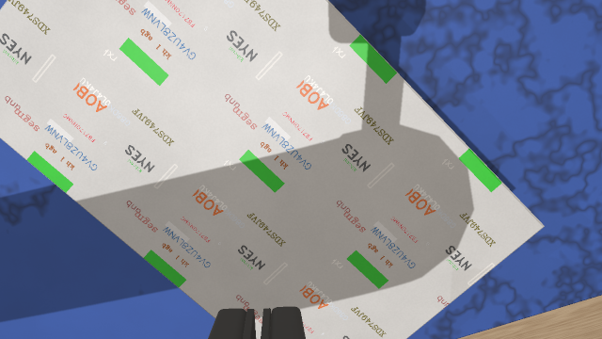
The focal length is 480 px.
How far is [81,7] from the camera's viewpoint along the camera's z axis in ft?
0.61

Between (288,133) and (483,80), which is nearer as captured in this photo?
(288,133)

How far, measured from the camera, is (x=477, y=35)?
0.23m

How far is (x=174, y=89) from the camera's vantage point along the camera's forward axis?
194 mm

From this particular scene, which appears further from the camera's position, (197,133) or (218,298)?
(218,298)

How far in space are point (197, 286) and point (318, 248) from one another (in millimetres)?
59

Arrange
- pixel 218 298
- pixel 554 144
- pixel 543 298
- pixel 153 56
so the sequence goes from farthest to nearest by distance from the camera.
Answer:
1. pixel 543 298
2. pixel 554 144
3. pixel 218 298
4. pixel 153 56

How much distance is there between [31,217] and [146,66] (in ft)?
0.44

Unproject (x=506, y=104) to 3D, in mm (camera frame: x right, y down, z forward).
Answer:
(104, -33, 241)

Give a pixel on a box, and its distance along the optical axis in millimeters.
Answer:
[256, 157], 200 millimeters

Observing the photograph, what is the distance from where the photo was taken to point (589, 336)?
3.587 ft

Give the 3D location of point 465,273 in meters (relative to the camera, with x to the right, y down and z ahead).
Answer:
(0.073, 0.046, 0.212)

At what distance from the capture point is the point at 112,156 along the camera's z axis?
0.20m

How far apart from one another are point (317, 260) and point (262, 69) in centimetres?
8.6

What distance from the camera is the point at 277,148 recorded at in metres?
0.20

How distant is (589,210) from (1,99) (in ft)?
0.95

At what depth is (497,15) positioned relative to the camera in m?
0.23

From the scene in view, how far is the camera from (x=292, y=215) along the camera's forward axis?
20.7 centimetres
